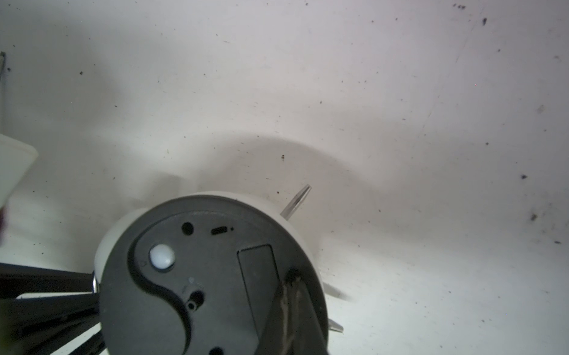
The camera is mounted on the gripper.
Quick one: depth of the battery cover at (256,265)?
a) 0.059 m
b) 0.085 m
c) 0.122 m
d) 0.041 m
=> b
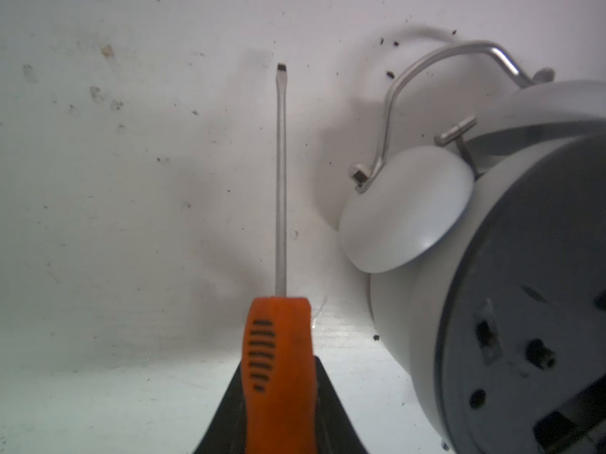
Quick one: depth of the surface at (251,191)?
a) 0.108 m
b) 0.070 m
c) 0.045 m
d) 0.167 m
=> a
